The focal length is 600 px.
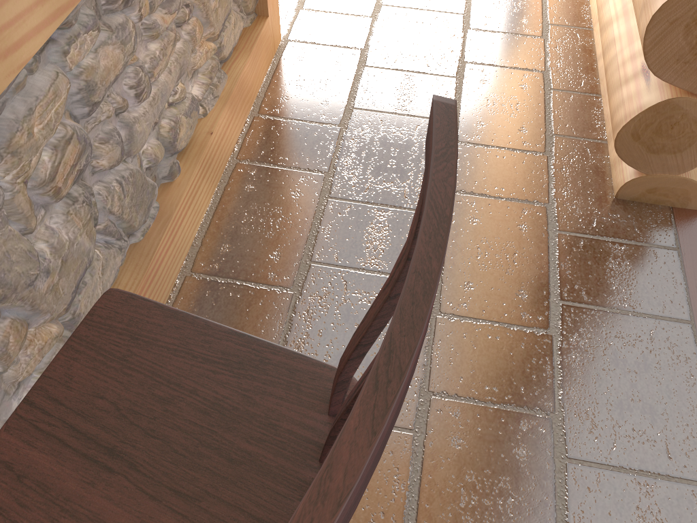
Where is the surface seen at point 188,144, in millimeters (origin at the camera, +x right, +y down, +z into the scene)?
(-541, -396, 2047)

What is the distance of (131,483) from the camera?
2.40 feet

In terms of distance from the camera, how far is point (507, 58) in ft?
9.00

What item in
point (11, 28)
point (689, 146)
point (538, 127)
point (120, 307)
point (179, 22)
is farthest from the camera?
point (538, 127)

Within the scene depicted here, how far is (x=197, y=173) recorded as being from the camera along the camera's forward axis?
200cm

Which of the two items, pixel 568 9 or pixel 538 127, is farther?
pixel 568 9

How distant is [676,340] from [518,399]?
56cm

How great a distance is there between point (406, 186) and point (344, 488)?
79.1 inches

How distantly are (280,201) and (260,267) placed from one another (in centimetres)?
30

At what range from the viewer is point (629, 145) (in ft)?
6.64

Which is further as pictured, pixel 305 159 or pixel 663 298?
pixel 305 159

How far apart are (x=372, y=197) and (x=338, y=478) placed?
1.95m

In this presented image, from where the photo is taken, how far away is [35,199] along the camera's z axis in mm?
1303

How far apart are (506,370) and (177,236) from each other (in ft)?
3.58

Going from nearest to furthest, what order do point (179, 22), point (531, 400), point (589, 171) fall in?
point (531, 400) < point (179, 22) < point (589, 171)

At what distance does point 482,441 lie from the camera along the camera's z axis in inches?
65.0

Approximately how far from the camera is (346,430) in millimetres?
294

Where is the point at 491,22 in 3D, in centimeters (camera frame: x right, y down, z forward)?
(69, -116, 292)

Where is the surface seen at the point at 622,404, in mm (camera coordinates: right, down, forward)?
(783, 408, 1726)

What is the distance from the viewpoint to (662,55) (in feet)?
5.78

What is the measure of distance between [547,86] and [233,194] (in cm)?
145

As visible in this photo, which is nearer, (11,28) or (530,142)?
(11,28)

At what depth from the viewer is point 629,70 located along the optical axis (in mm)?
2086
